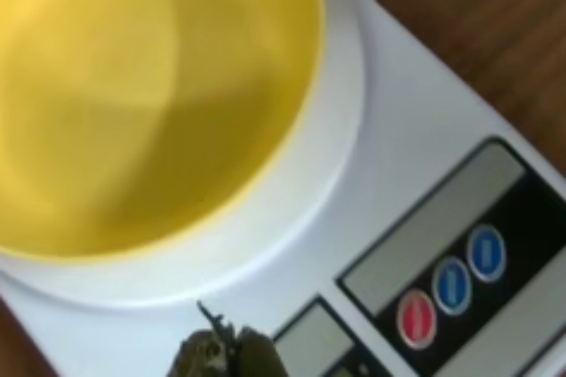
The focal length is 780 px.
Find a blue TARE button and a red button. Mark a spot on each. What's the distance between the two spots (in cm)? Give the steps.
Blue TARE button: at (485, 248), depth ≈ 23.0 cm
Red button: at (416, 308), depth ≈ 22.7 cm
Gap in the image plane ≈ 2.7 cm
Depth gap = 23.0 − 22.7 = 0.3 cm
Straight-line distance = √(gap in the image plane² + depth gap²) = √(2.7² + 0.3²) = 2.7 cm
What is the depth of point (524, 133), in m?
0.261
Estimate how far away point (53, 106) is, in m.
0.239
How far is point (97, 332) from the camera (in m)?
0.231
